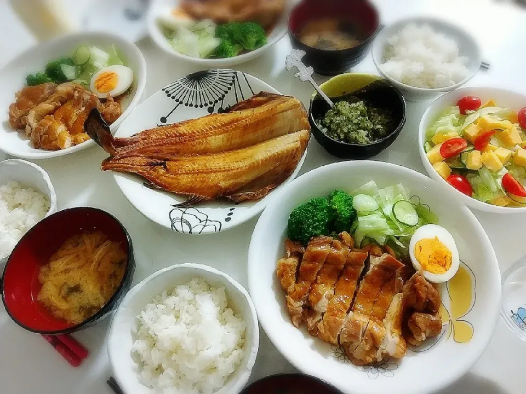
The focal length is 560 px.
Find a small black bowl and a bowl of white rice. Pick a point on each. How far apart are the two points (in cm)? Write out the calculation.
Small black bowl: at (364, 91), depth: about 60.7 cm
Bowl of white rice: at (426, 57), depth: about 61.2 cm
Difference across the image: about 7.9 cm
Depth difference = 61.2 - 60.7 = 0.5 cm
Straight-line distance = sqrt(difference across the image^2 + depth difference^2) = sqrt(7.9^2 + 0.5^2) = 7.9 cm
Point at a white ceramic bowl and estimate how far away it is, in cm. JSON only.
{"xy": [441, 28], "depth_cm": 64.1}
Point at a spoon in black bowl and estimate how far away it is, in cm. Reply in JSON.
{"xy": [304, 72], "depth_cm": 59.7}
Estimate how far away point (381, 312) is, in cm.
49.5
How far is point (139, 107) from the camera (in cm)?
60.3
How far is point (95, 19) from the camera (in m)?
0.743
